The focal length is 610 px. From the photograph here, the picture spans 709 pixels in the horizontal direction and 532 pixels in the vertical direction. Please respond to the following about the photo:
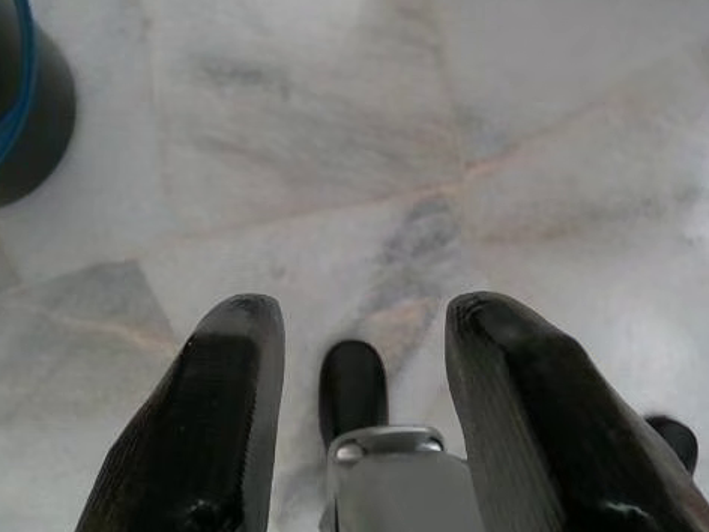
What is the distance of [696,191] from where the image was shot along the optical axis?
669 mm

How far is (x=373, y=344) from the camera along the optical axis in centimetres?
65.2

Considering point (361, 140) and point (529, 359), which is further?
point (361, 140)

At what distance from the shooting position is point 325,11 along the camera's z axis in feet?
2.204

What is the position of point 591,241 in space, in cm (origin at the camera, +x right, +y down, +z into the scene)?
(25.0, -2.5, 66.1)

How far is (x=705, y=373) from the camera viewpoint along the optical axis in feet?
2.154

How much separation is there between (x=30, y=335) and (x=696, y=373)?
2.348 feet

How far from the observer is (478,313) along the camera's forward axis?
0.087 metres

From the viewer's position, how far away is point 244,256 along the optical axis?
657 millimetres

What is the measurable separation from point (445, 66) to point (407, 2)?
0.083 m

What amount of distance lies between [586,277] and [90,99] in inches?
22.52

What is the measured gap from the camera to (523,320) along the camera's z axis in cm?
8.2

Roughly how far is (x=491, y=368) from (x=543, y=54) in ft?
2.184

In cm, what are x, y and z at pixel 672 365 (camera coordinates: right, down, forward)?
(33.3, 10.6, 65.6)

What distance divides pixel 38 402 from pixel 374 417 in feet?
1.216

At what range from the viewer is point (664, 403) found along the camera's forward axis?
0.654 metres

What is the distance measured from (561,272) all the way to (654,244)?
10.4 centimetres

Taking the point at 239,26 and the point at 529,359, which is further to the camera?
the point at 239,26

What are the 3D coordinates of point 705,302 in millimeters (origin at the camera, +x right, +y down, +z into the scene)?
(369, 39, 661)

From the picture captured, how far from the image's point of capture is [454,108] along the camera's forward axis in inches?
26.18

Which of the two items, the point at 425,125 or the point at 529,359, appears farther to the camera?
the point at 425,125
